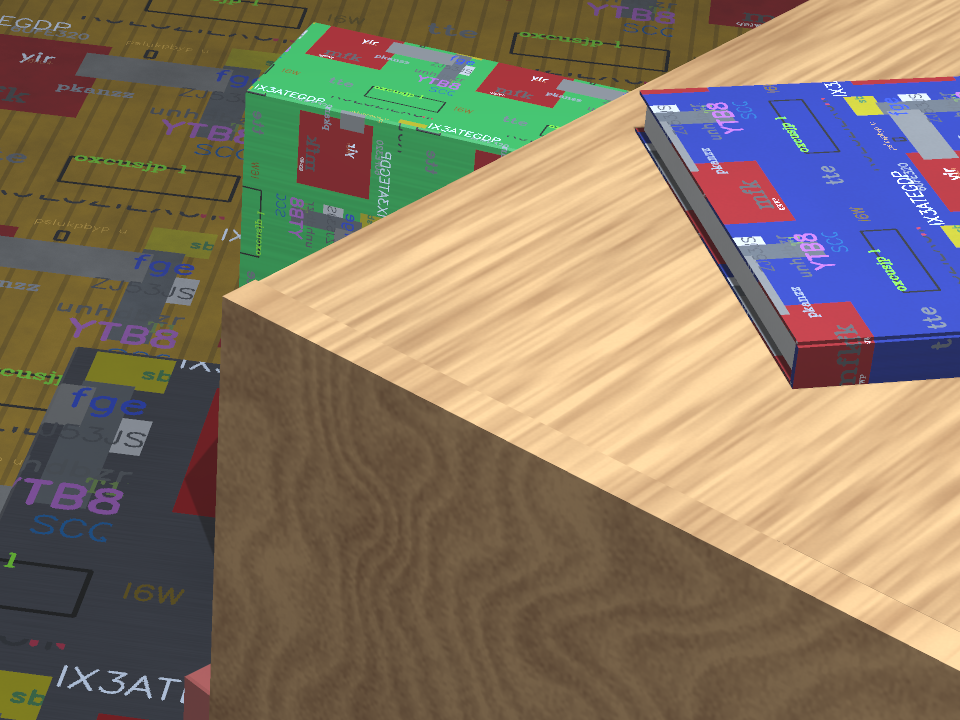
Input: Is the surface at <638, 276> more than 100 cm from where the picture was taken?
[A] Yes
[B] No
Output: B
Input: Report the point-to-point distance between the surface at <185, 718> and the surface at <638, 276>.
[A] 20.9 cm
[B] 36.2 cm
Output: B
Input: Farther one, the surface at <229, 257> or the surface at <267, 272>?
[A] the surface at <267, 272>
[B] the surface at <229, 257>
Output: B
Input: Can you tell how far the surface at <207, 683> is from the camera?
[A] 21.0 cm
[B] 46.0 cm
[C] 100.5 cm
[D] 9.6 cm
Output: C
Input: Judging from the image, how far is the surface at <229, 257> from the surface at <353, 38>?
[A] 104.9 cm
[B] 342.1 cm
[C] 155.5 cm
[D] 230.7 cm
Output: C
Input: Estimate the camera's range to the surface at <546, 502>.
[A] 218.1 cm
[B] 64.9 cm
[C] 119.0 cm
Output: B
